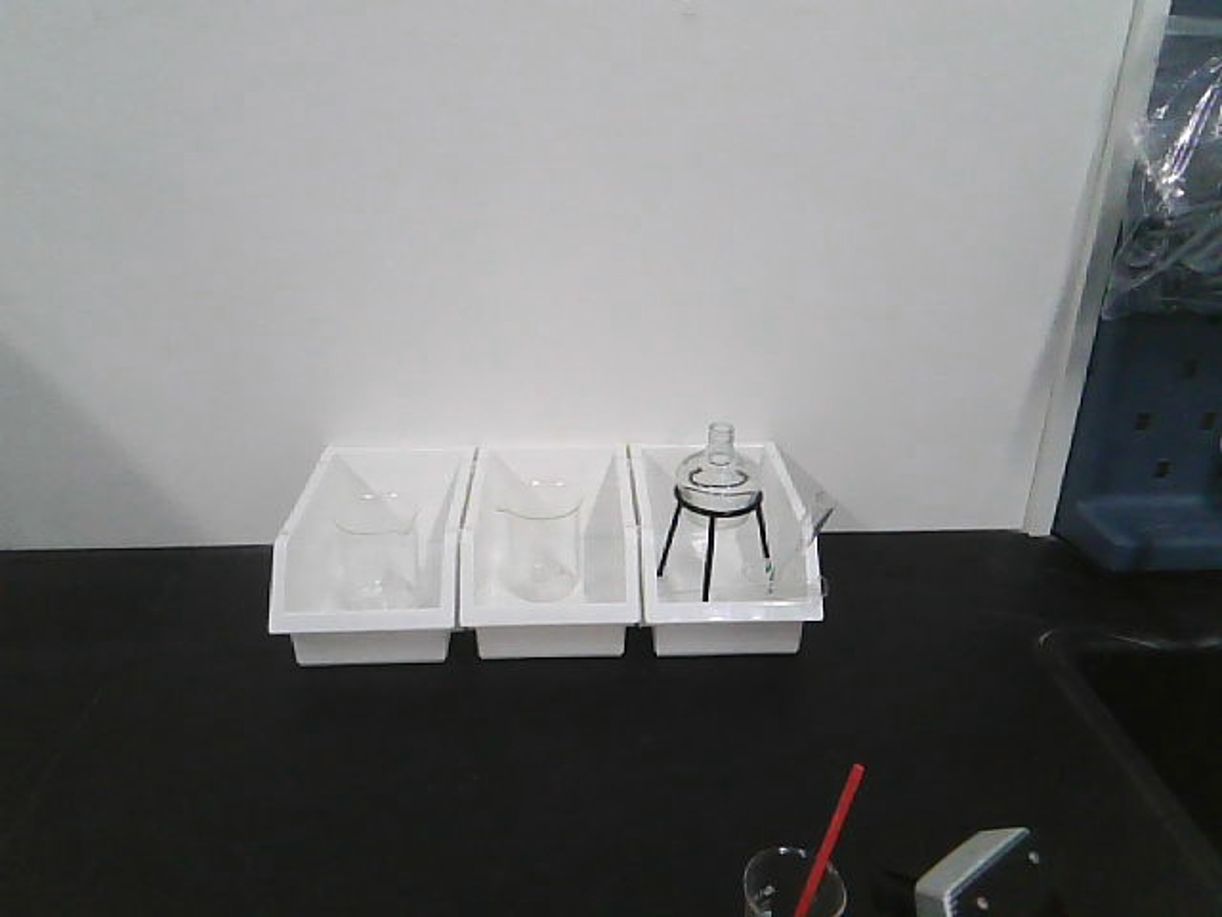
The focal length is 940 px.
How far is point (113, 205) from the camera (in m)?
0.868
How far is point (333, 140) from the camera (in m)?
0.857
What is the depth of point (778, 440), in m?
0.989
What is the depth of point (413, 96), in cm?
84.6
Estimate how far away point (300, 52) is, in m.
0.825
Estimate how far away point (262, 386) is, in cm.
95.0
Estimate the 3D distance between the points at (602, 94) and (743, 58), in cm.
13.0
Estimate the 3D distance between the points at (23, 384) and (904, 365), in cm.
88.4
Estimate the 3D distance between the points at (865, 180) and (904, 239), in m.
0.071
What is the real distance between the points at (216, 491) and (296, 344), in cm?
19.7
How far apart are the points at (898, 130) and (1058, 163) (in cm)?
15.9
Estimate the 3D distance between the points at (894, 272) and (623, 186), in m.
0.281
